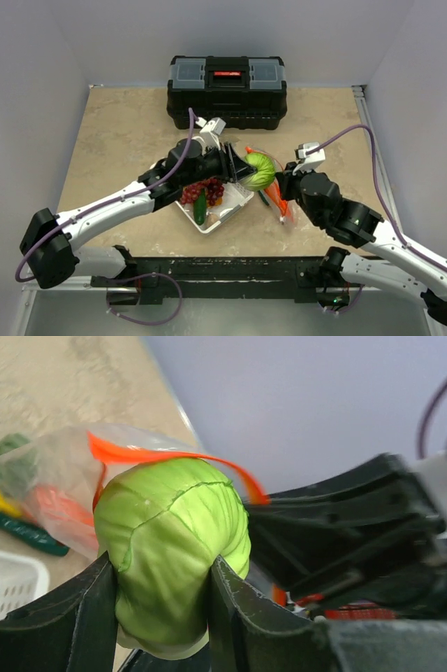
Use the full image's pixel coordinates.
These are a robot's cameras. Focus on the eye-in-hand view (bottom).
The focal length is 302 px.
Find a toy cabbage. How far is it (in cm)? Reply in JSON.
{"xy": [174, 539], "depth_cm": 11.4}
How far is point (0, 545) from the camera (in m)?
0.319
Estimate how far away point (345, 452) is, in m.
0.592
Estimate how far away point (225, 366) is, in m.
0.617
